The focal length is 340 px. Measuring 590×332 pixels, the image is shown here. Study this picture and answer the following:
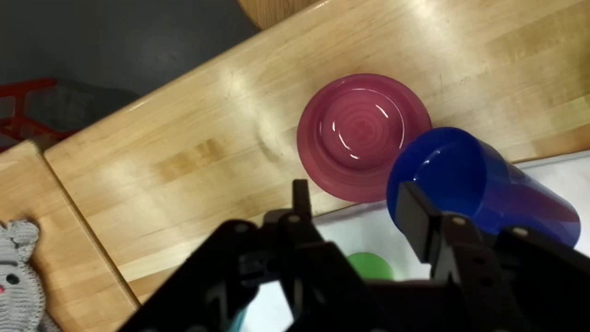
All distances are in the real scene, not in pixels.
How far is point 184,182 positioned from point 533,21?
0.391 m

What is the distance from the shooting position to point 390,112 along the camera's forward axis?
1.114 feet

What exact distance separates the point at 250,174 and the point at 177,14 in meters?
1.134

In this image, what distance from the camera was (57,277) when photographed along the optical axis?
495 mm

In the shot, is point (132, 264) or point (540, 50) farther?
point (132, 264)

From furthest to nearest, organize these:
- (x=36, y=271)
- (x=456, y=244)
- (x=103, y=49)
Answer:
(x=103, y=49) > (x=36, y=271) > (x=456, y=244)

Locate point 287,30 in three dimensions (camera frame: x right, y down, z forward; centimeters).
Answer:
(-0.8, -13.6, 33.8)

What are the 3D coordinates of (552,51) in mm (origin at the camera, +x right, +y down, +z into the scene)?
(230, -102, 301)

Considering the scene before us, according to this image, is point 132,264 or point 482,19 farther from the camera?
point 132,264

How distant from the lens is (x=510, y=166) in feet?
0.789

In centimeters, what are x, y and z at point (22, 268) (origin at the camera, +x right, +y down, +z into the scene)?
(-38.7, 14.5, 47.9)

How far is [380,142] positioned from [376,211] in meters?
0.077

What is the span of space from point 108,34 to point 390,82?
1407mm

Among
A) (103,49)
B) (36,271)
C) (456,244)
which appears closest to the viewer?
(456,244)

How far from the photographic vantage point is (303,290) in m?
0.099

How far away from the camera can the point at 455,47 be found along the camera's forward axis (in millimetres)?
315

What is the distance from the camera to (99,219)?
0.448 m

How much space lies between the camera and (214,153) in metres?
0.391

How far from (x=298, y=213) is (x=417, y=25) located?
0.871 ft

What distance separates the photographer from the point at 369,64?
33.3 cm

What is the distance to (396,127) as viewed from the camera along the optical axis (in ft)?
1.125

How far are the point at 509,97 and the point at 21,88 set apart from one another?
1.757 meters

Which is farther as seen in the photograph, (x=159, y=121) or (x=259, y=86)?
(x=159, y=121)
